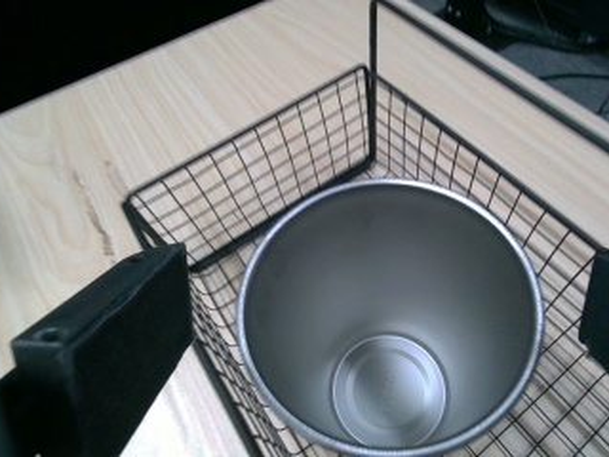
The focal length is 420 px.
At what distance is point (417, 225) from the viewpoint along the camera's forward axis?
0.478 ft

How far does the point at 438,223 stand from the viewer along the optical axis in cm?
14.0

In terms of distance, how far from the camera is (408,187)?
0.445 feet

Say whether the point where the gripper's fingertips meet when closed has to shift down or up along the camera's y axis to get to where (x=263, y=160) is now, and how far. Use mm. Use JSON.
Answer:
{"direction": "up", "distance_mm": 56}

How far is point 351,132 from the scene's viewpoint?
0.310m

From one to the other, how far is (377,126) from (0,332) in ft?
0.910

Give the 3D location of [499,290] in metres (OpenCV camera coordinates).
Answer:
(0.062, 0.020, 0.125)

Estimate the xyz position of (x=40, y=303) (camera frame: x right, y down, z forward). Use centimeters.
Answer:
(-16.1, 4.6, 26.9)

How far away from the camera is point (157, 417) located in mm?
220

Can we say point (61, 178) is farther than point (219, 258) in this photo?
Yes

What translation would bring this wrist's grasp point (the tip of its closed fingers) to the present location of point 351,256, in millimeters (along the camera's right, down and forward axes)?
(-2, 4, 45)

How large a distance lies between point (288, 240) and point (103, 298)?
0.075m

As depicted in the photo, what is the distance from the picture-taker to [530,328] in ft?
0.350

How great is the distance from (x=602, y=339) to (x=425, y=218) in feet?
0.233

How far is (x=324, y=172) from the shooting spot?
29.3cm

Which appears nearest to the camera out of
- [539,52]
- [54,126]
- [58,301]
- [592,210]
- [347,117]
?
[592,210]

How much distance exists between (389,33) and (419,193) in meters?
0.290

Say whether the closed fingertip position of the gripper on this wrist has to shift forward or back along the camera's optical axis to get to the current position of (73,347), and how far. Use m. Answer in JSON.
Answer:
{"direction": "back", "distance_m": 0.053}

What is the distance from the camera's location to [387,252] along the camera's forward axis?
15.6cm

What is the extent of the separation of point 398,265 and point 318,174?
0.147m

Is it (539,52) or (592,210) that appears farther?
(539,52)

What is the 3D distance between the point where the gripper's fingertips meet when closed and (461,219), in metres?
0.039

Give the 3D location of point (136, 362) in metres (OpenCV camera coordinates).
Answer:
(-0.028, 0.023, 0.073)

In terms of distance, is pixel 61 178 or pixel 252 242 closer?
pixel 252 242

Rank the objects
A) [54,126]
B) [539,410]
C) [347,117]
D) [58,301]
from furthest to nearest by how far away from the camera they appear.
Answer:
[54,126] > [347,117] > [58,301] > [539,410]

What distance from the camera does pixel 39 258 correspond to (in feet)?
0.950

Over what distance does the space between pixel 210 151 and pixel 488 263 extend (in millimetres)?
142
